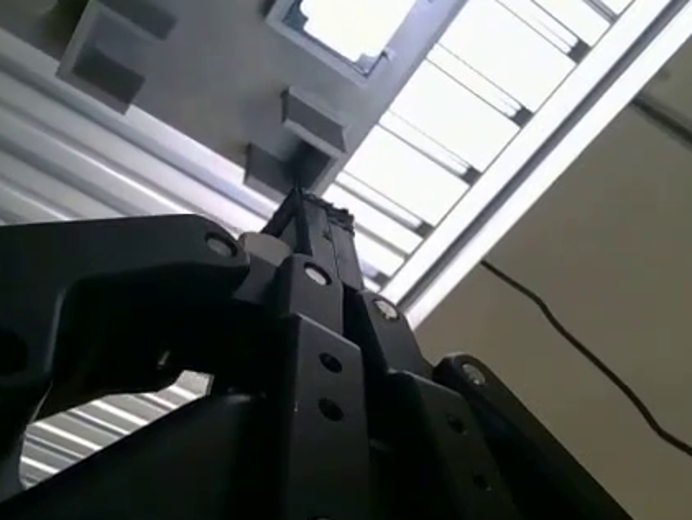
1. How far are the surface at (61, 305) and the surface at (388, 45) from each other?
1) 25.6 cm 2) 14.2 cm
1)
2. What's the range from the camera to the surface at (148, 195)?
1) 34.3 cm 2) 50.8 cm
1)
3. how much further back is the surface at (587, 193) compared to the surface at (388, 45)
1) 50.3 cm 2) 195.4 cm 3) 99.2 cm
3)
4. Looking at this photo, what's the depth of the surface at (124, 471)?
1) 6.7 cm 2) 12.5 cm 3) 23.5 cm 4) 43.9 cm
1)
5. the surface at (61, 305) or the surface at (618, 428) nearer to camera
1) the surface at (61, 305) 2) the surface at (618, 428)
1)
